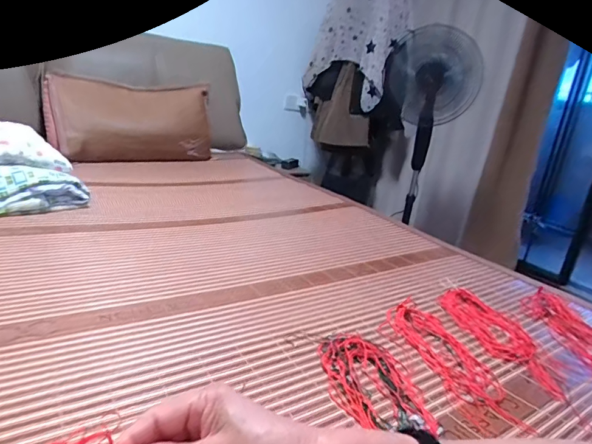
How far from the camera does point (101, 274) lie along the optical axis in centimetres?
81.7

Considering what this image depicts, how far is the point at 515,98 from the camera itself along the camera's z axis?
2165 millimetres

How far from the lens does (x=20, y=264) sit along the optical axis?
79.5 cm

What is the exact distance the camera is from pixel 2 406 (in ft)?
1.567

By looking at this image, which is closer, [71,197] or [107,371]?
[107,371]

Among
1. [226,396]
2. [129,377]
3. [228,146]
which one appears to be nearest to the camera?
[226,396]

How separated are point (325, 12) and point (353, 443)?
254.5 centimetres

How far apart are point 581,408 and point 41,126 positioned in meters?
1.835

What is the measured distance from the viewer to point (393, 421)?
51.5 cm

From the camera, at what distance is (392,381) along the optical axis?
593mm

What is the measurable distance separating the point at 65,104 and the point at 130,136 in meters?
0.260

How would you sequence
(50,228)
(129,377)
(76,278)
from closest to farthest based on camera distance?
(129,377)
(76,278)
(50,228)

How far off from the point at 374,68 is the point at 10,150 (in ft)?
5.995

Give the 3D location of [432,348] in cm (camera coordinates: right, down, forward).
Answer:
(22.1, 20.6, 67.8)

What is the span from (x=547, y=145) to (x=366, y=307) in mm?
1969

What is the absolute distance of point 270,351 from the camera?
0.637m

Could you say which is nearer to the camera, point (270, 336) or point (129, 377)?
point (129, 377)

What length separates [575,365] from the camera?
679mm

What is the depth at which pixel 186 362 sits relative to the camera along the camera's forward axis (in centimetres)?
58.8

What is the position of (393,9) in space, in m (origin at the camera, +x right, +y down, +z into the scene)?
(0.533, -1.161, 2.282)

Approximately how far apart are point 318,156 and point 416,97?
3.346 ft

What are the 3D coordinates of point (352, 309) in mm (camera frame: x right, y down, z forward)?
(108, 167, 801)

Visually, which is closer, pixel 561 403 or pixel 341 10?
pixel 561 403
